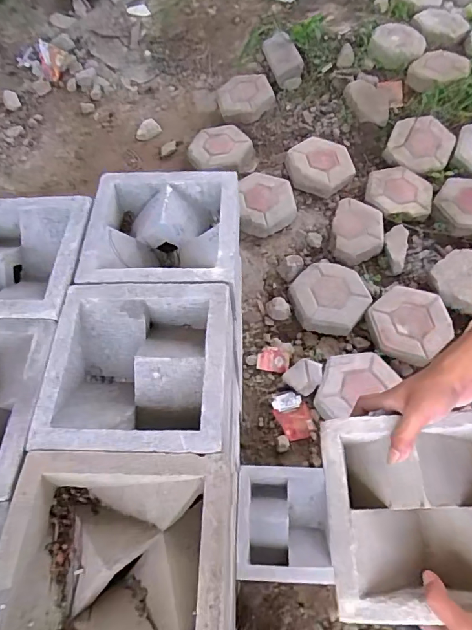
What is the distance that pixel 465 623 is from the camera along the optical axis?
378 millimetres

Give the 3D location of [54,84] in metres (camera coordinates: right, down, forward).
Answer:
(-0.680, -0.864, 1.605)

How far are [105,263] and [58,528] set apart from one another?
303 millimetres

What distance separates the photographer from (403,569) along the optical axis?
1.481 feet

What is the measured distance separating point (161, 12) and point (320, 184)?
1038 millimetres

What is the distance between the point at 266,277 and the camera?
122.3 cm

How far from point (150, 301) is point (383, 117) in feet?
4.358

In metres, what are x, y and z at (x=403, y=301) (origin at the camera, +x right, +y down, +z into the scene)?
(0.443, -0.037, 1.129)

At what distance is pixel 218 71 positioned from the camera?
1.636m

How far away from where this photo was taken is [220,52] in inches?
64.18

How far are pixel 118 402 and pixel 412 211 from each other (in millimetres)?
1132

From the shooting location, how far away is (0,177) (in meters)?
1.452

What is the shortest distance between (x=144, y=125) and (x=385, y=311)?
40.81 inches

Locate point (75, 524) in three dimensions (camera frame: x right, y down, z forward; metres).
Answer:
(-0.156, 0.204, 0.417)

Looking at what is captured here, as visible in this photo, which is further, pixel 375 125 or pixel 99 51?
pixel 99 51

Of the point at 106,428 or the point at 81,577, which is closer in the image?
the point at 81,577

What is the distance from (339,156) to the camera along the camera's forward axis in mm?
1328

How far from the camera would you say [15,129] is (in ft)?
5.052

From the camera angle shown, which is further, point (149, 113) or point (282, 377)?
point (149, 113)

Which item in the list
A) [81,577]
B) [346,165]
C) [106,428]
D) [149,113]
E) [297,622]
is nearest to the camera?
[81,577]

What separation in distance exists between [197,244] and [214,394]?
0.228m

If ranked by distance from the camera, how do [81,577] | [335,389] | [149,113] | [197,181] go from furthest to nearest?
[149,113] → [335,389] → [197,181] → [81,577]

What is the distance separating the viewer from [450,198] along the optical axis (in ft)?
4.340
